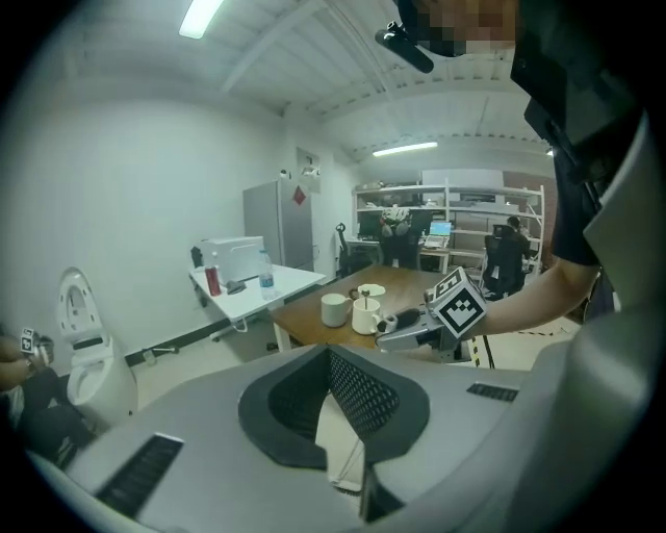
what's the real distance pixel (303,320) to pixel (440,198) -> 3458 millimeters
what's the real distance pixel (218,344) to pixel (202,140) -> 2066 millimeters
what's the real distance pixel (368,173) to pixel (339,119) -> 2309 millimeters
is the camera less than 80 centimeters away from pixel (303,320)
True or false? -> true
